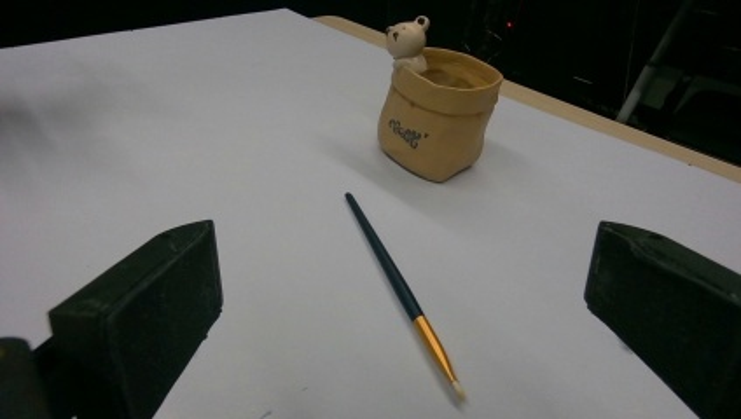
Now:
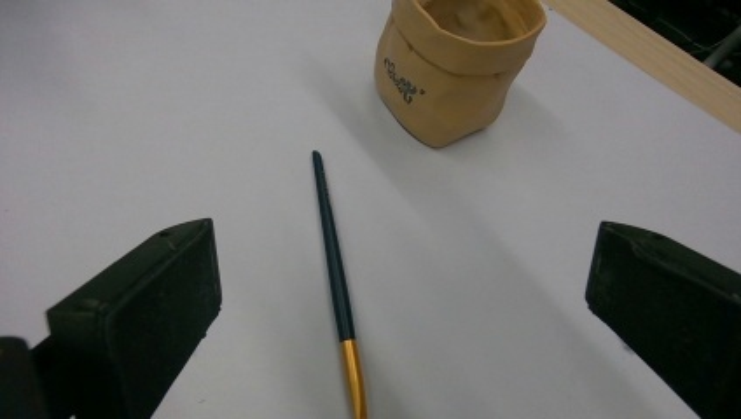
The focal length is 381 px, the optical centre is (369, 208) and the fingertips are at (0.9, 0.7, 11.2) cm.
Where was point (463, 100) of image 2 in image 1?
[458, 136]
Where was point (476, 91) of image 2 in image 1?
[466, 128]
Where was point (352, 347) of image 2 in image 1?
[424, 321]
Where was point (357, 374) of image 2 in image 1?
[435, 340]
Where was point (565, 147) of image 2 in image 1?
[537, 173]
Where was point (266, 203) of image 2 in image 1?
[315, 233]
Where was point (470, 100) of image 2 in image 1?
[463, 136]
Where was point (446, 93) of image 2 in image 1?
[445, 131]
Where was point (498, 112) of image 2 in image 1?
[480, 151]
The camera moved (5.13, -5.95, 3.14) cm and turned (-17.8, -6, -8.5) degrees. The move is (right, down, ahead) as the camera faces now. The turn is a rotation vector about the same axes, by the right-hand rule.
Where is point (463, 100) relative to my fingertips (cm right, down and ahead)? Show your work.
In image 1: (458, 136)
Lens distortion: small
Without the rotation = (458, 136) rotated by (17.8, 6, 8.5) degrees = (535, 17)
Shift in y = 17 - 100 = -83 px
Pixels from centre = 17 - 208 = -191 px
Depth = (focal length × move down - pixels from centre × move ahead) / shift = (381 × (-5.95) - (-191) × 3.14) / (-83) = (-2266.95 - (-599.74)) / (-83) = -1667.21 / (-83) = 20.1 cm
Right of the camera = (x - centre x) × depth / focal length = (463 - 369) × 20.1 / 381 = 5.0 cm
Down from the camera = (y - centre y) × depth / focal length = (100 - 208) × 20.1 / 381 = -5.7 cm
From the fingertips = (right, down, depth) - fingertips = (5.0, -5.7, 20.1) - (0.9, 0.7, 11.2) = (4.1, -6.4, 8.9) cm
Between the fingers? no
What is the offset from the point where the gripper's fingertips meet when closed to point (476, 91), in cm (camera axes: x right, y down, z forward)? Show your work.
In image 1: (466, 128)
Lens distortion: small
Without the rotation = (466, 128) rotated by (17.8, 6, 8.5) degrees = (547, 8)
Shift in y = 8 - 91 = -83 px
Pixels from centre = 8 - 208 = -200 px
Depth = (focal length × move down - pixels from centre × move ahead) / shift = (381 × (-5.95) - (-200) × 3.14) / (-83) = (-2266.95 - (-628)) / (-83) = -1638.95 / (-83) = 19.7 cm
Right of the camera = (x - centre x) × depth / focal length = (476 - 369) × 19.7 / 381 = 5.5 cm
Down from the camera = (y - centre y) × depth / focal length = (91 - 208) × 19.7 / 381 = -6.0 cm
From the fingertips = (right, down, depth) - fingertips = (5.5, -6.0, 19.7) - (0.9, 0.7, 11.2) = (4.6, -6.7, 8.5) cm
Between the fingers? no
